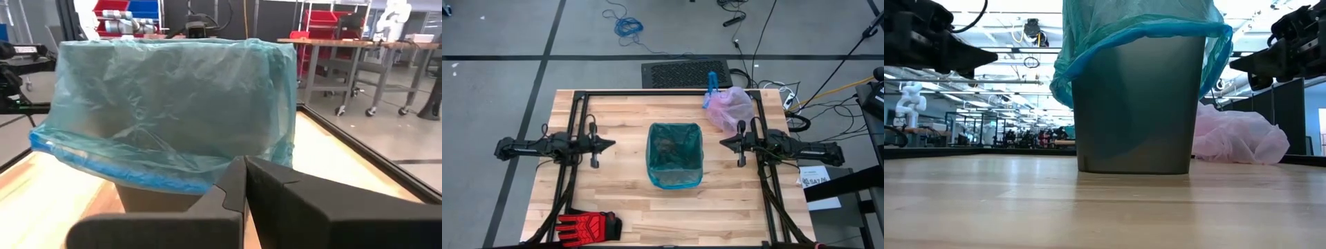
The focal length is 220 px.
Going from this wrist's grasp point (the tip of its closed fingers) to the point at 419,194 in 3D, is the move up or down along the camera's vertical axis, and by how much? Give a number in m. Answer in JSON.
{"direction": "down", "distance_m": 0.096}

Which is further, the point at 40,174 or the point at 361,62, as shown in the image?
the point at 361,62

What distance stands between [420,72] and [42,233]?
4.227 metres

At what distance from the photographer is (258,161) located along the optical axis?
0.303 feet

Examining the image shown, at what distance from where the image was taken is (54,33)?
2.415 metres

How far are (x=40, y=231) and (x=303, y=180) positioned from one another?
1.196 ft

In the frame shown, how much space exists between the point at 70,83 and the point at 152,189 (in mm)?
101

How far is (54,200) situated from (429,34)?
427.2 cm

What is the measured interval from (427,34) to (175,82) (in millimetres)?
4142

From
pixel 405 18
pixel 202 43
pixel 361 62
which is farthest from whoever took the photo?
pixel 361 62

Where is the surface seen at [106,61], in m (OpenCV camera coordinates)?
(-0.083, -0.047, 0.161)

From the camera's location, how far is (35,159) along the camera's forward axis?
44.4cm

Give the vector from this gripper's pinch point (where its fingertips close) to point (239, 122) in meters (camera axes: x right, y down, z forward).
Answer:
(0.003, -0.021, 0.061)

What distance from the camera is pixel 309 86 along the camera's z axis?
10.401ft

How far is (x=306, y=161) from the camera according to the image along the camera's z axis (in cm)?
47.2

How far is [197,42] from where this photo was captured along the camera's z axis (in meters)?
0.166

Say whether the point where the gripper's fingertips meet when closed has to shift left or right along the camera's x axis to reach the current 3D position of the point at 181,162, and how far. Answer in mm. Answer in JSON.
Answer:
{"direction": "left", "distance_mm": 42}

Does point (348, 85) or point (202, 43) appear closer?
point (202, 43)

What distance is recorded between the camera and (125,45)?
158 millimetres

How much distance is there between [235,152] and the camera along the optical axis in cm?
17.6

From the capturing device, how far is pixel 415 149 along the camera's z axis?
7.483 ft

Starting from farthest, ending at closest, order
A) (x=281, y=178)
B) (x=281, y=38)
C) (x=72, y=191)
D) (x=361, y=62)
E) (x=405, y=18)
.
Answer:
(x=281, y=38) → (x=361, y=62) → (x=405, y=18) → (x=72, y=191) → (x=281, y=178)

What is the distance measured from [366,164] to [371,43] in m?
3.129

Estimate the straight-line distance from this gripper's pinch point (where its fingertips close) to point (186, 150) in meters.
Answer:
0.079

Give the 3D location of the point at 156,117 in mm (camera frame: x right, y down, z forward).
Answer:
(-50, -6, 172)

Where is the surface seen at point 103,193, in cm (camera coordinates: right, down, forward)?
(-19.1, 10.9, 36.1)

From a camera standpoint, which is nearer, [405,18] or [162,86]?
[162,86]
